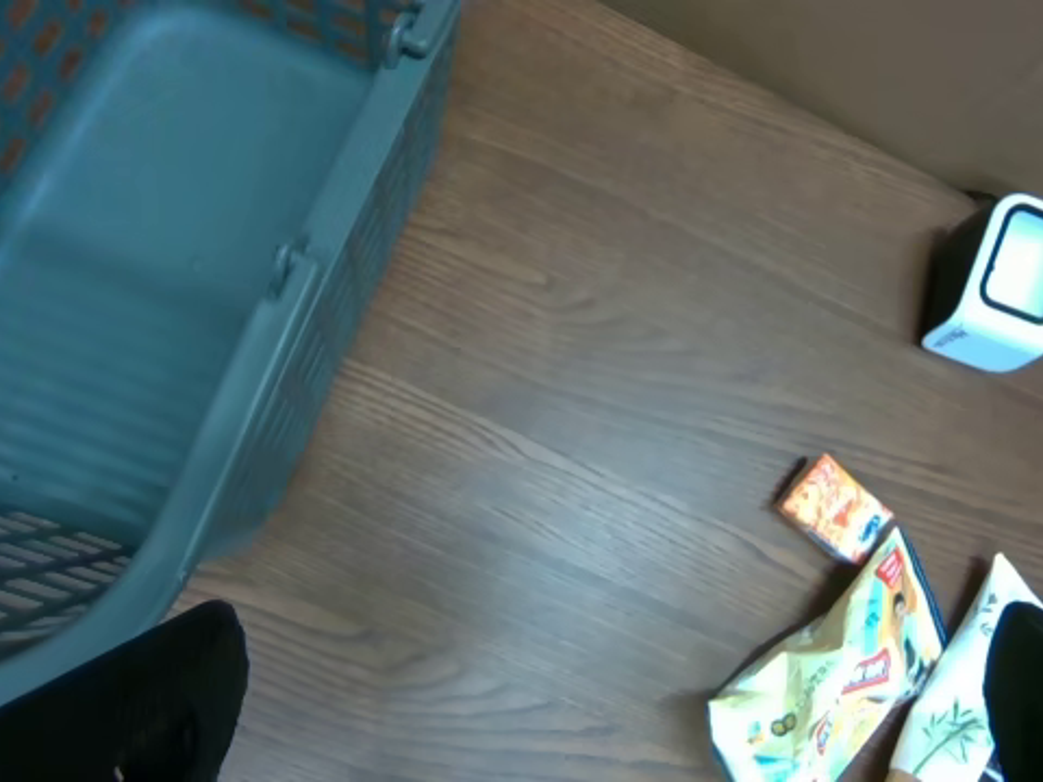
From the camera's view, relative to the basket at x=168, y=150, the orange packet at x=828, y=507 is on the right.
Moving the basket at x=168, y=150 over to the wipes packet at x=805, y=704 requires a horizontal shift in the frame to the right.
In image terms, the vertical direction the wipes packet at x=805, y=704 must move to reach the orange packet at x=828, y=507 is up.
